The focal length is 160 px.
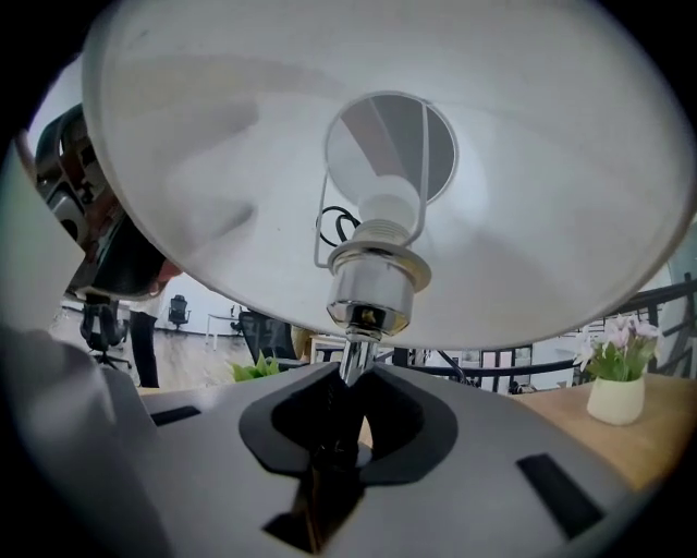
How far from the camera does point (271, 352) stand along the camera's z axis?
1123 millimetres

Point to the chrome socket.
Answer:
[375,289]
